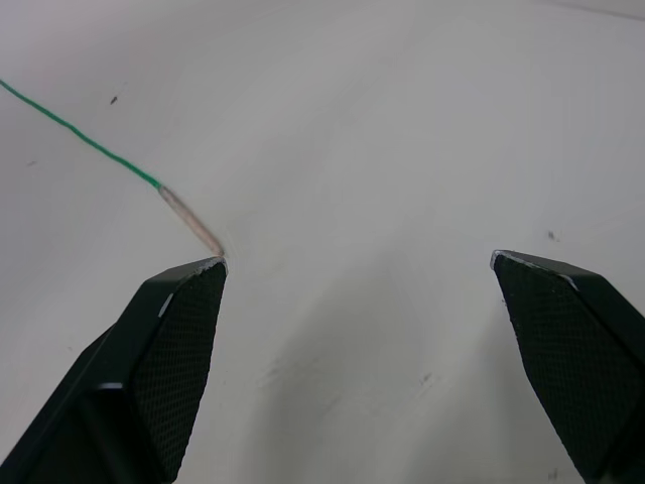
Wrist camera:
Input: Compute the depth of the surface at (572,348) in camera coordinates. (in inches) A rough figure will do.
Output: roughly 3 in
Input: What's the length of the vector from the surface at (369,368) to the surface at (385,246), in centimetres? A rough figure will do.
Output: roughly 5 cm
